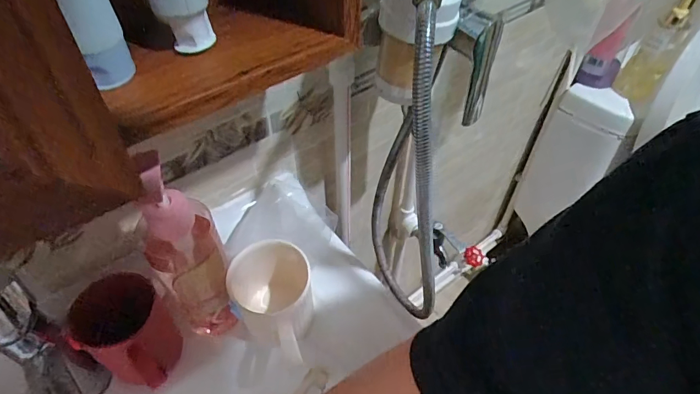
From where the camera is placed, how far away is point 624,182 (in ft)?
0.746

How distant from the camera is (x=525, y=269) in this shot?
0.849 ft

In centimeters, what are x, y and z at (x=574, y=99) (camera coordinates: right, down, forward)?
(45.4, -19.6, 88.2)

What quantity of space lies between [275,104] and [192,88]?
7.86 inches

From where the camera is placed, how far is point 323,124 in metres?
0.528

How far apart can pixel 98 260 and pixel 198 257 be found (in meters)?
0.126

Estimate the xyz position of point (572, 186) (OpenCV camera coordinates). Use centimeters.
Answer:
(47.7, -2.2, 93.6)

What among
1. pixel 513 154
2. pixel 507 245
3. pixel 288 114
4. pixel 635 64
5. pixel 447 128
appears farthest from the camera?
pixel 507 245

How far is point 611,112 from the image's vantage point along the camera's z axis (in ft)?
2.838

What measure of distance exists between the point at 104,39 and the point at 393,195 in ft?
1.864

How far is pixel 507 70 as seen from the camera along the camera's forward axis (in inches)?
30.72

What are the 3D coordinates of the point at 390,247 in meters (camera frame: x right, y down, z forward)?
(0.083, 0.102, 0.884)

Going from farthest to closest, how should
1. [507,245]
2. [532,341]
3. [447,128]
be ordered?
[507,245] > [447,128] > [532,341]

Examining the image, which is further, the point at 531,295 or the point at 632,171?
the point at 531,295

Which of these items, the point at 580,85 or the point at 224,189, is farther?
the point at 580,85

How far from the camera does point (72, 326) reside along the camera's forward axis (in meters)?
0.399

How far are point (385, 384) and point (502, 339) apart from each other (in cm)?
8.5

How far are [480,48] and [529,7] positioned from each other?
1.103 feet

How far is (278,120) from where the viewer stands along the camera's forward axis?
0.491m

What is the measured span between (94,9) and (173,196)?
156mm

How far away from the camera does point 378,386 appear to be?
11.60 inches

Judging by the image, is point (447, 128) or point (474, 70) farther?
point (447, 128)

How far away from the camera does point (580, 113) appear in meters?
0.878
